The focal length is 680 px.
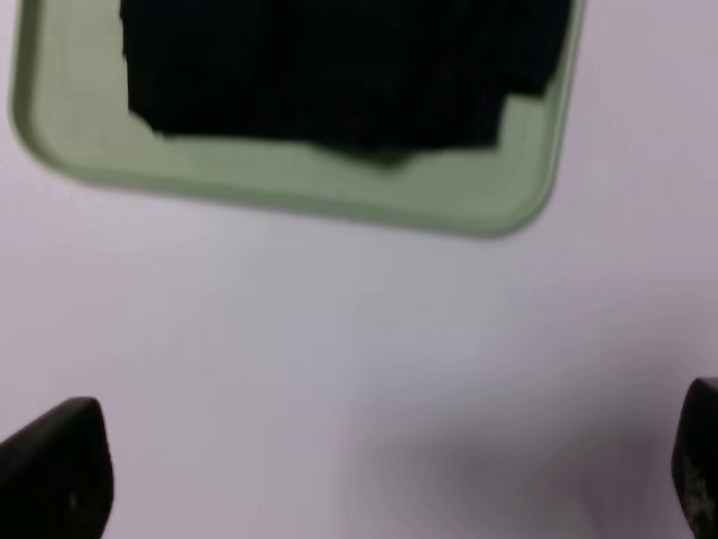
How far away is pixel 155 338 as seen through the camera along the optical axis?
36.0 centimetres

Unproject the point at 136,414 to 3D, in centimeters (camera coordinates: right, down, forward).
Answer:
(-11.7, 7.8, 36.2)

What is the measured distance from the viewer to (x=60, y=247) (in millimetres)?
356

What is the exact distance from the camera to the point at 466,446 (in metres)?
0.365

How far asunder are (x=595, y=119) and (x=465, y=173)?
0.238ft

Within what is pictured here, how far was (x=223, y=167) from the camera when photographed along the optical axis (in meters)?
0.352

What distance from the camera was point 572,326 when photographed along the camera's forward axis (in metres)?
0.362

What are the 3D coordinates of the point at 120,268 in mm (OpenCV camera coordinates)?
(-124, 2, 357)

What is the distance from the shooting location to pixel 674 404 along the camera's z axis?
365mm

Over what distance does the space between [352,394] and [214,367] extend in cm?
7.4

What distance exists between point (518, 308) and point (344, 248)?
9.7cm

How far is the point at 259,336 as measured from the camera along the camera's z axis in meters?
0.360

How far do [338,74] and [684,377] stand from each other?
239 millimetres

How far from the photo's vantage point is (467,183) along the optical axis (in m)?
0.354

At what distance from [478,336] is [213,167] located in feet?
0.538

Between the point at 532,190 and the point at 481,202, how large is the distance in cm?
2.6

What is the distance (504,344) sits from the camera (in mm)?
362

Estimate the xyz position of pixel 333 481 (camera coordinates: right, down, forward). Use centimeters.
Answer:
(-1.3, 11.5, 36.6)
